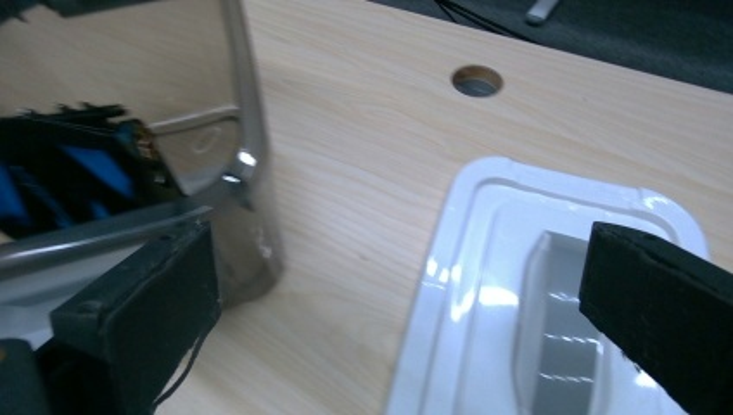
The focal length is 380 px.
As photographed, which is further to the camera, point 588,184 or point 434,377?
point 588,184

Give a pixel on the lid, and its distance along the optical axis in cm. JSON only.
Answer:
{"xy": [519, 260], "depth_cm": 25.6}

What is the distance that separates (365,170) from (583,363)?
0.641 ft

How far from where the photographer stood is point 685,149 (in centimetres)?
30.5

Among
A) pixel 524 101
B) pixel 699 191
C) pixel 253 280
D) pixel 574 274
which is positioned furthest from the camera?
pixel 524 101

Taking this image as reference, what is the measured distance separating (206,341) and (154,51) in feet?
0.762

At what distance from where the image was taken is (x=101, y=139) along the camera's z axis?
0.137 meters

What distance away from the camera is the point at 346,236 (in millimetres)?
274

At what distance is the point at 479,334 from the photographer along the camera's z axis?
229 mm

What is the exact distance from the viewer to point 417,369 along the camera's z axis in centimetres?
22.0

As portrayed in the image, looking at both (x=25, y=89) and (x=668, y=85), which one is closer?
(x=25, y=89)

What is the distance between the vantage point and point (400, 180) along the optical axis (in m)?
0.300

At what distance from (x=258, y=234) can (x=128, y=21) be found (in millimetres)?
216

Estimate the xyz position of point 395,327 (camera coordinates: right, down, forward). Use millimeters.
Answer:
(18, 75, 235)

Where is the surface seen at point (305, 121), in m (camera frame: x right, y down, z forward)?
(-0.055, -0.077, 0.342)

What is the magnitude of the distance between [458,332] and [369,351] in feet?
0.185

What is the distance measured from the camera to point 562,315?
0.191 meters

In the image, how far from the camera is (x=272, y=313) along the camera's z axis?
0.243 metres
